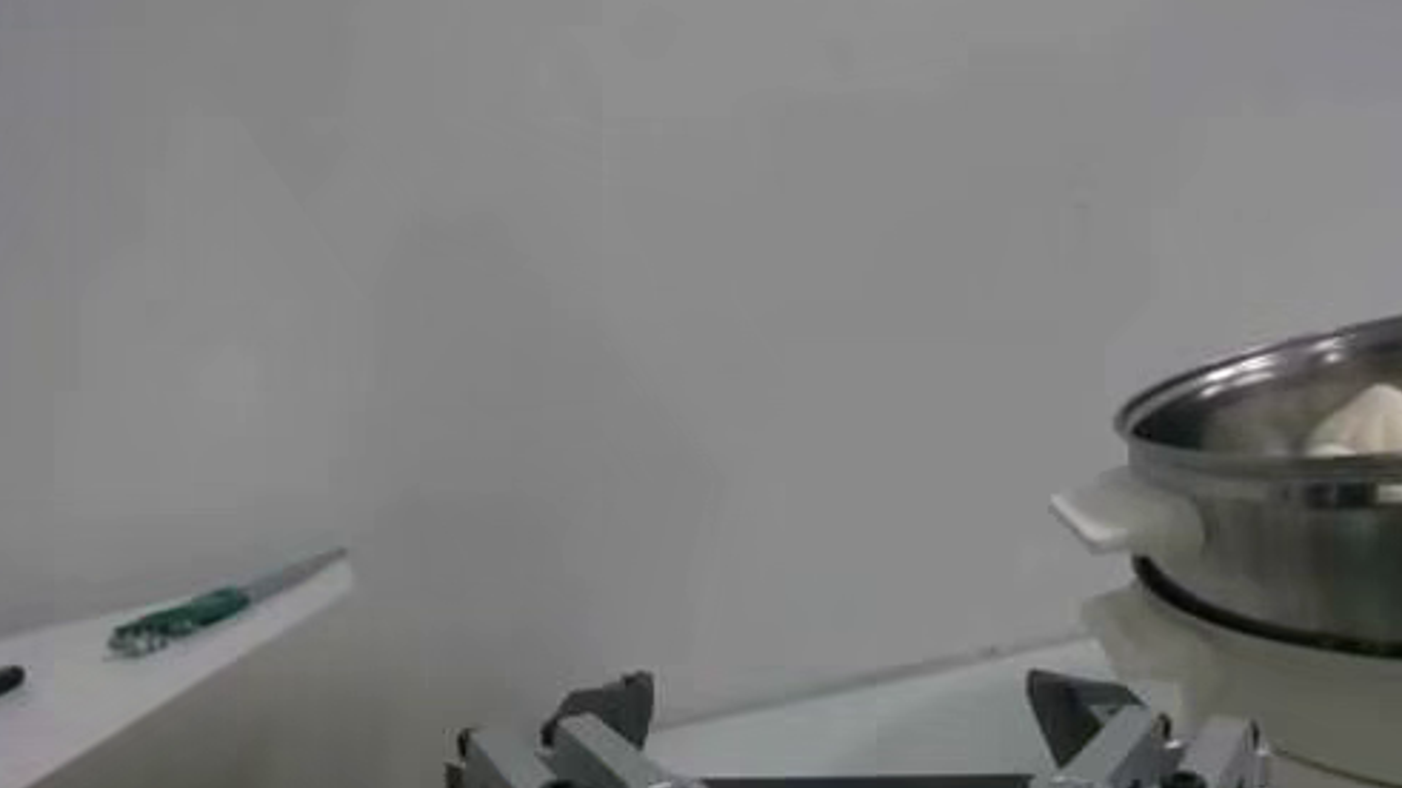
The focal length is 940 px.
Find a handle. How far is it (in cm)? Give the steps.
Location: (1123, 515)
Edges: (1055, 512), (1197, 512)
Size in pixels = 1197 - 1055 = 142 px
Actual size ~ 6.1 cm
Depth = focal length * actual size / size in pixels = 940 * 6.1 / 142 = 40.4 cm
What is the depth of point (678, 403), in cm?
69.8
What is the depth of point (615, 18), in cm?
63.8
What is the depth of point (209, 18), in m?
0.624
